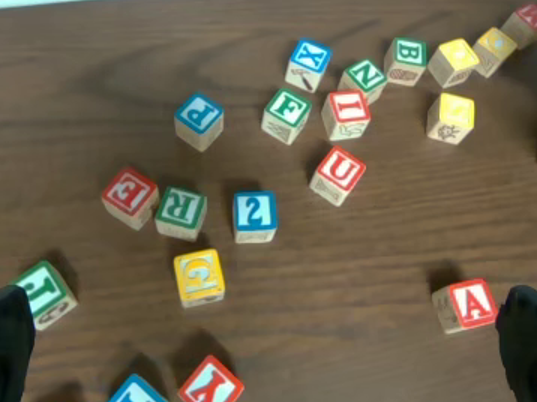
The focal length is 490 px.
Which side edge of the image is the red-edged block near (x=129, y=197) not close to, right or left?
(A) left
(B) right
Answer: B
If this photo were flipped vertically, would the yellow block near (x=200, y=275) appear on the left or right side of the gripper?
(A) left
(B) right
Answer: A
